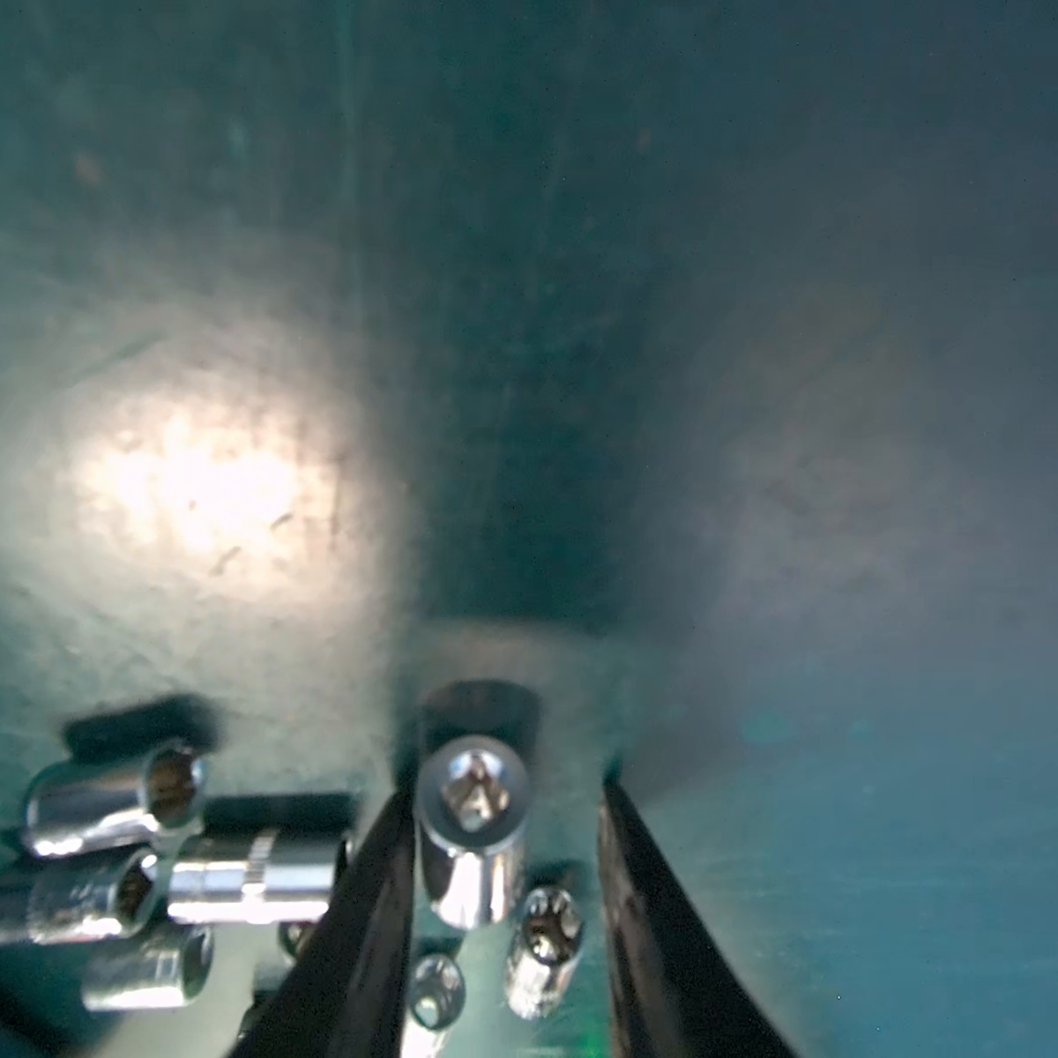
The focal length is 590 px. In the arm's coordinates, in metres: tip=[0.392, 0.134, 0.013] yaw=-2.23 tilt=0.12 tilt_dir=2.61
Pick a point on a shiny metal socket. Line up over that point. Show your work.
Shiny metal socket: pixel (474, 780)
Going straight down, the gripper lands at: (495, 849)
Offset right in the image: about -0.003 m
Offset up in the image: about 0.022 m
Image right, in the arm's axes = (cos(yaw), sin(yaw)) = (cos(-2.23), sin(-2.23)) = (-0.612, -0.790)
Image up, in the arm's axes = (-sin(yaw), cos(yaw)) = (0.790, -0.612)
Move = offset right * image right + offset up * image up = -0.003 * (-0.612, -0.790) + 0.022 * (0.790, -0.612) = (0.019, -0.011) m
Target = tip + move = (0.392, 0.134) + (0.019, -0.011) = (0.411, 0.123) m
Length of the move = sqrt(0.019^2 + (-0.011)^2) = 0.022 m
Lined up already (within 0.02 m)? 0.022 >= 0.02, so no
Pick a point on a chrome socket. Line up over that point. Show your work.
Chrome socket: pixel (128, 802)
Going straight down, the gripper lands at: (495, 849)
Offset right in the image: about -0.048 m
Offset up in the image: about 0.024 m
Image right, in the arm's axes = (cos(yaw), sin(yaw)) = (cos(-2.23), sin(-2.23)) = (-0.612, -0.790)
Image up, in the arm's axes = (-sin(yaw), cos(yaw)) = (0.790, -0.612)
Move = offset right * image right + offset up * image up = -0.048 * (-0.612, -0.790) + 0.024 * (0.790, -0.612) = (0.048, 0.023) m
Target = tip + move = (0.392, 0.134) + (0.048, 0.023) = (0.440, 0.157) m
Length of the move = sqrt(0.048^2 + 0.023^2) = 0.053 m
Lined up already (within 0.02 m)? 0.053 >= 0.02, so no
